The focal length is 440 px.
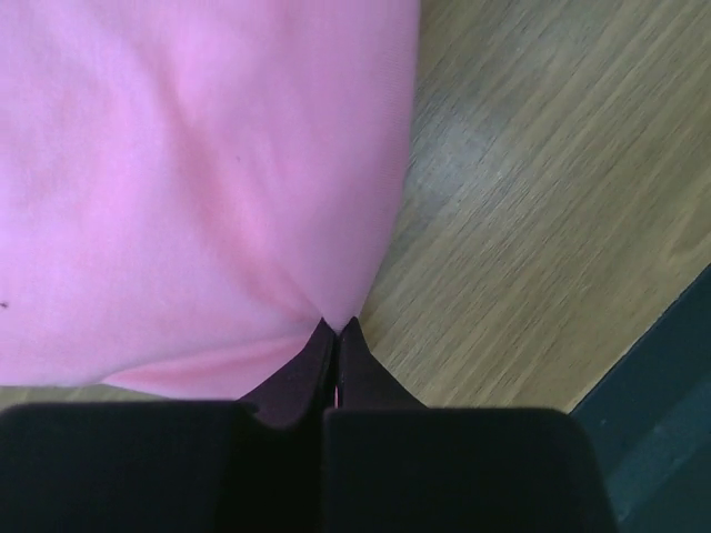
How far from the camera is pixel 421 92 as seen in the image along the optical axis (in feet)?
0.513

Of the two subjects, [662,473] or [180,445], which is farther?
[662,473]

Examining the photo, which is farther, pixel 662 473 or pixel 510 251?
pixel 662 473

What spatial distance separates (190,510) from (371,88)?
14.5cm

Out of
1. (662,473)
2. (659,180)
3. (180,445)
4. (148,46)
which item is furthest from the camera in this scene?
(662,473)

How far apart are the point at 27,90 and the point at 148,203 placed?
0.171 feet

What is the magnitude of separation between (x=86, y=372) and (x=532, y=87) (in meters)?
0.199

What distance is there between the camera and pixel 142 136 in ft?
0.483

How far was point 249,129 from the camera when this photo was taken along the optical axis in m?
0.149

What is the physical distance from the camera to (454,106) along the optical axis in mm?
159

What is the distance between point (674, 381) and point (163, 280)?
22.4 centimetres

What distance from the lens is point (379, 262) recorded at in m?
0.168

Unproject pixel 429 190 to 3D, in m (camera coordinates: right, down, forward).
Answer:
(0.027, -0.031, 0.165)

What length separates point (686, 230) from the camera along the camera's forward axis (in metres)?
0.181

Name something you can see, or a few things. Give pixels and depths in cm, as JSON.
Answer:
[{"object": "cloth", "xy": [200, 167], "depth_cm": 15.1}]

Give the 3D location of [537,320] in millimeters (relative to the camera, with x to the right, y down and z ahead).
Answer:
(75, 20, 183)

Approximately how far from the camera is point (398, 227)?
0.167 m

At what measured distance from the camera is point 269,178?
0.502ft
